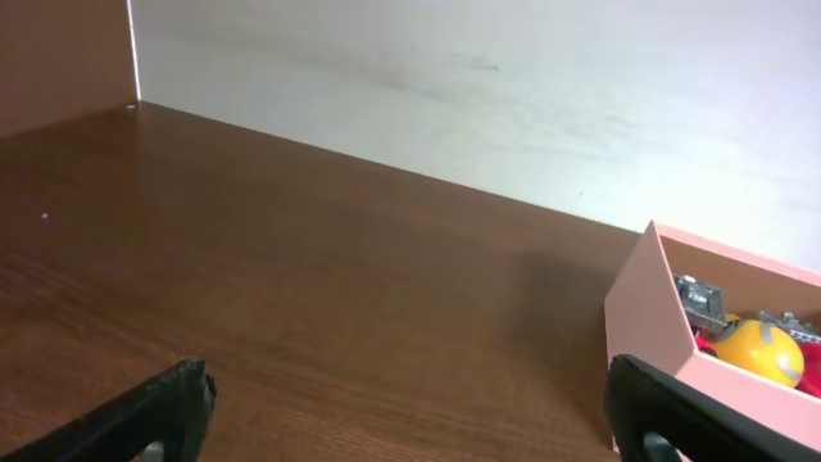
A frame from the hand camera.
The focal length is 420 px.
required lateral move for the yellow ball located at (753, 345): right
the yellow ball located at (753, 345) forward offset from the gripper tips along the gripper's pointing direction (metres): 0.166
